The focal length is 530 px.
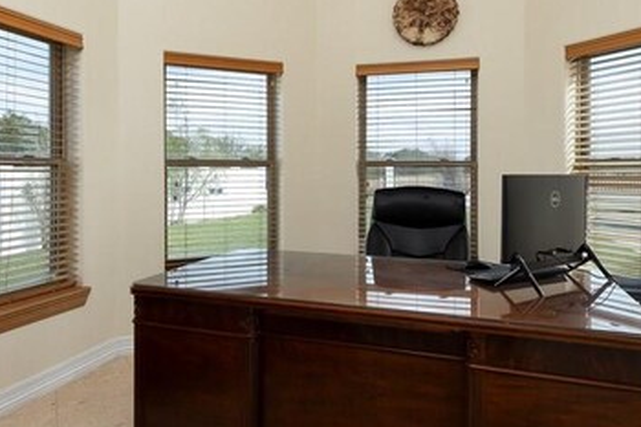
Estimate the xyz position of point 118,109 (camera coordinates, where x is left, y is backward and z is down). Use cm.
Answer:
(132, -335, -69)

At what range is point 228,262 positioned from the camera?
251cm

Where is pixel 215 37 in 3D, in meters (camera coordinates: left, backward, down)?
(0.75, -3.63, -1.25)

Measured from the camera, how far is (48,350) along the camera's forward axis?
3017 millimetres

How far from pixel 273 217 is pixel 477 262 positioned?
195 centimetres

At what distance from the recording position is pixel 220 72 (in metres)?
3.74

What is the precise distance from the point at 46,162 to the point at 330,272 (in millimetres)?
1866

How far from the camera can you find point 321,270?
7.82 ft

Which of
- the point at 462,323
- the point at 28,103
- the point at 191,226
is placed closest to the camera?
the point at 462,323

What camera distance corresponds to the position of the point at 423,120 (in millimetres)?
3925

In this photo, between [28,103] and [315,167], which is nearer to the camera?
[28,103]

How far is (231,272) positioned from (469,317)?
106cm

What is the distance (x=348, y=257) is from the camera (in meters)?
2.71

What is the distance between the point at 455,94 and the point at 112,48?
240 cm

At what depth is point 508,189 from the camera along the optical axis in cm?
202

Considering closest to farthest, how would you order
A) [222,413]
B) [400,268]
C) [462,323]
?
1. [462,323]
2. [222,413]
3. [400,268]

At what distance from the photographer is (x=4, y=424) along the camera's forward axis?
2648mm

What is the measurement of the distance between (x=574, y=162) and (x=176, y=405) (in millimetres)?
2841

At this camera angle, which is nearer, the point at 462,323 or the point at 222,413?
the point at 462,323

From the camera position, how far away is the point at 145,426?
214 centimetres

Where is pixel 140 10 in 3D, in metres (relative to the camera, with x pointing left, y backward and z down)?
(1.20, -3.37, -1.36)

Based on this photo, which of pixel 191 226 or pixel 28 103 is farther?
pixel 191 226

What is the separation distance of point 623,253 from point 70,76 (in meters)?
3.54
